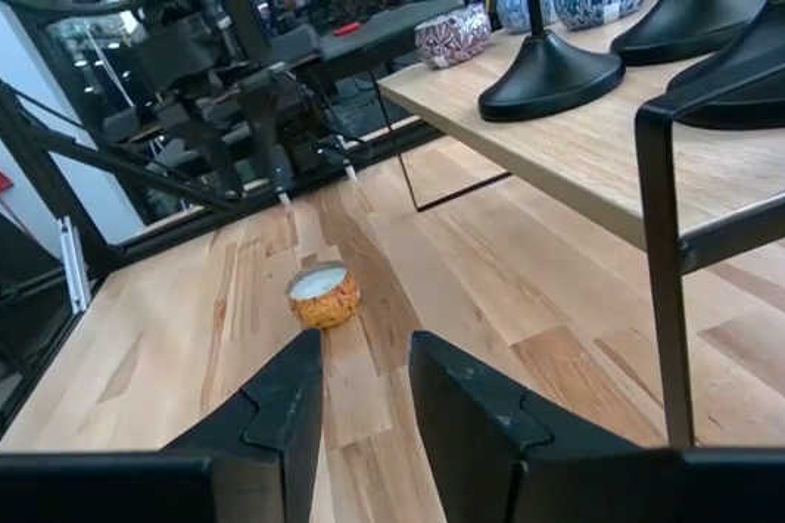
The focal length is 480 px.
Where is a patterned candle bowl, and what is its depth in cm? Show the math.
Pixel: (452, 37)
Opposite edges: (419, 51), (489, 24)
Size in pixels = √((489 − 419)² + (51 − 24)²) = 75 px
Actual size ≈ 6.0 cm
Depth = focal length × actual size / size in pixels = 480 × 6.0 / 75 = 38.4 cm
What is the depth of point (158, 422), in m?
0.386
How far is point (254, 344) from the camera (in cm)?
43.4
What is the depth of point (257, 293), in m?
0.516
